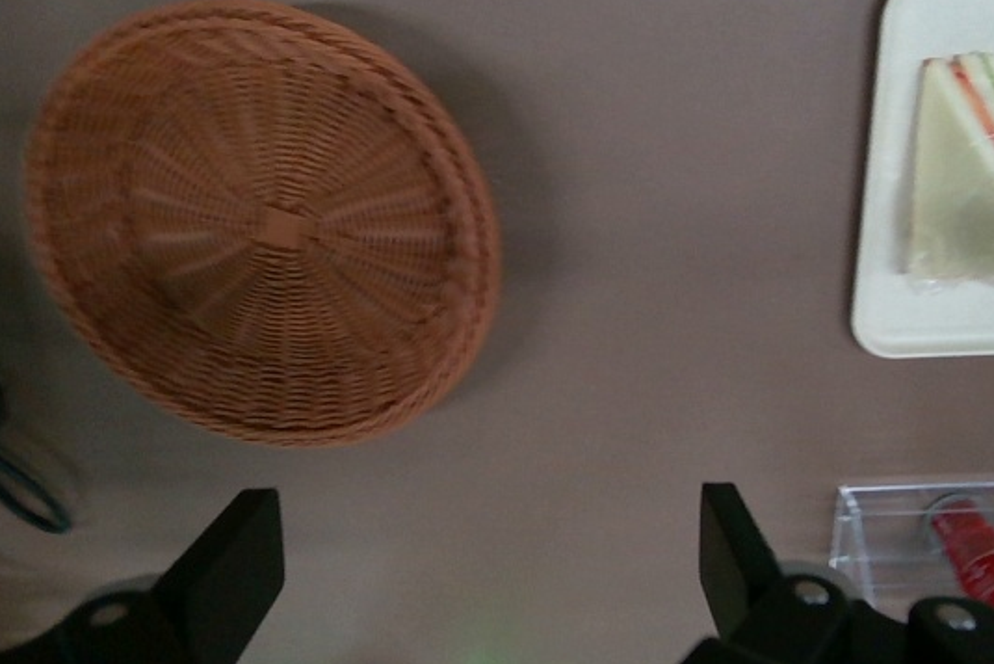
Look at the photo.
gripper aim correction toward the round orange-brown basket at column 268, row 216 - 197 millimeters left; 24 millimeters up.
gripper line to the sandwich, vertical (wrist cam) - 52 millimeters up.
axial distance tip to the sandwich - 255 millimeters.
